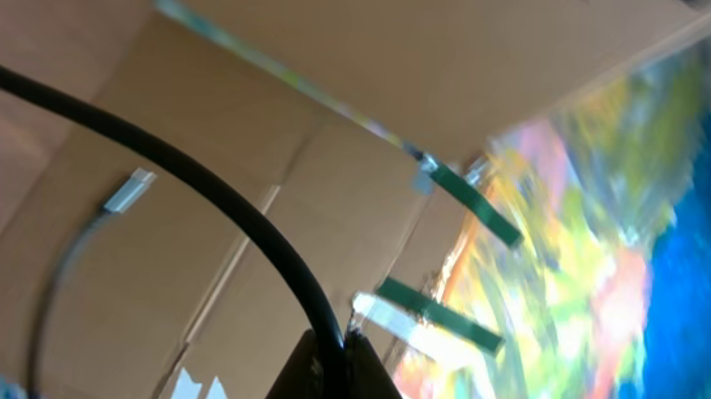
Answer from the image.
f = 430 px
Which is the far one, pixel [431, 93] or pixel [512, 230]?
pixel [512, 230]
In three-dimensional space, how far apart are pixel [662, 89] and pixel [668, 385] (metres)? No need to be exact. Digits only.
0.71
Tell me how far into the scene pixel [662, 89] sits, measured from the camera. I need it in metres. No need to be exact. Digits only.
1.07
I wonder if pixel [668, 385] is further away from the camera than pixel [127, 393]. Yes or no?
yes
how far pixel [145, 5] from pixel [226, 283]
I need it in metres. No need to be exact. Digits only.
0.63
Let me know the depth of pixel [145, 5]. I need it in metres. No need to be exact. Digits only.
0.90
